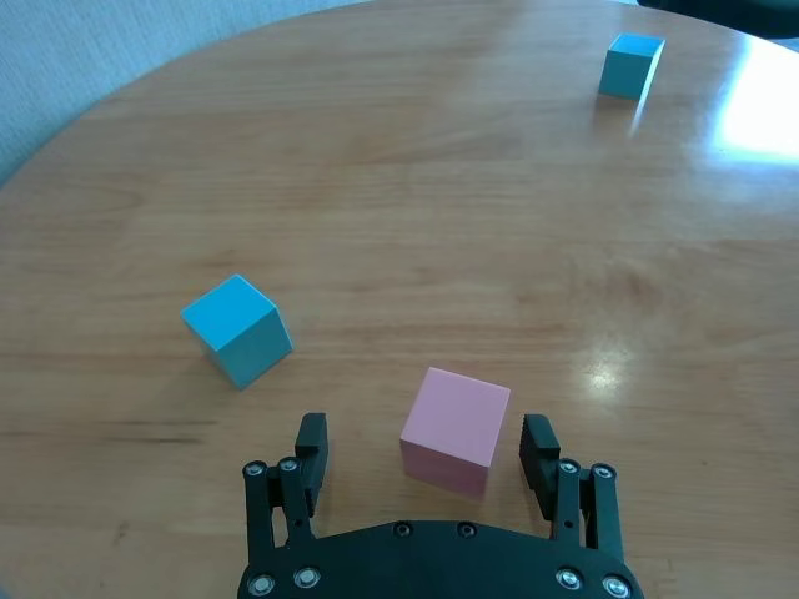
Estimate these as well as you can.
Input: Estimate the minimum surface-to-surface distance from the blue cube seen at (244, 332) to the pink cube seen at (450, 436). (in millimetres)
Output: 69
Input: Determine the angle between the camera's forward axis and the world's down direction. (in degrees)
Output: 41
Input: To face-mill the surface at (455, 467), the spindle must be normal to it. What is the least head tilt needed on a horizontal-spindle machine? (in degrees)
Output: 0
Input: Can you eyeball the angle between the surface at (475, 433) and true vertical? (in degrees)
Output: 89
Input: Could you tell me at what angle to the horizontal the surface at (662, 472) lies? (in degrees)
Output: 0
